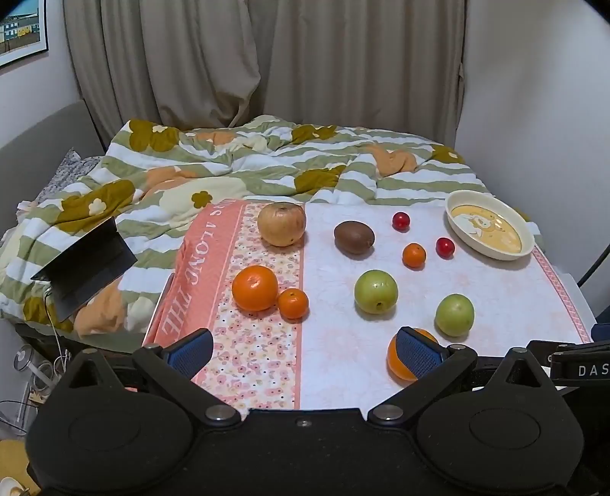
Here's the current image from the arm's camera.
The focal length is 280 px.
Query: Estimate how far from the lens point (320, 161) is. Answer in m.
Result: 1.025
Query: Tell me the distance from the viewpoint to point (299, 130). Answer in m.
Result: 1.237
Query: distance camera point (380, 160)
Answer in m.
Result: 0.993
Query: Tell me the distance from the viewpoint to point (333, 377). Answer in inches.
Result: 11.5
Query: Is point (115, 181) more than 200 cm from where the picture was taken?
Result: No.
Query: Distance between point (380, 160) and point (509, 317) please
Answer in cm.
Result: 80.9
